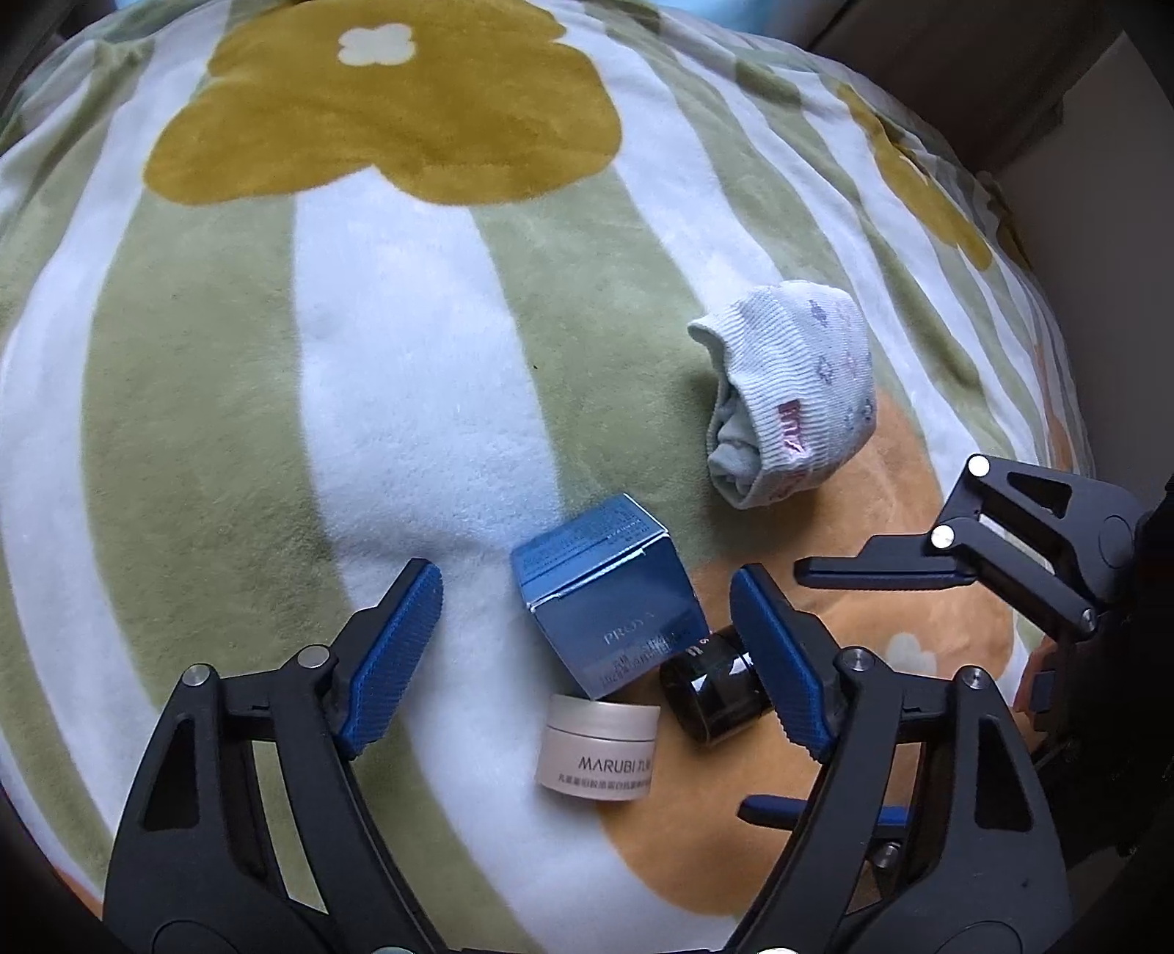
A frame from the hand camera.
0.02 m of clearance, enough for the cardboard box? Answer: No
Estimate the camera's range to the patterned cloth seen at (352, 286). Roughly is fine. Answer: Approximately 0.11 m
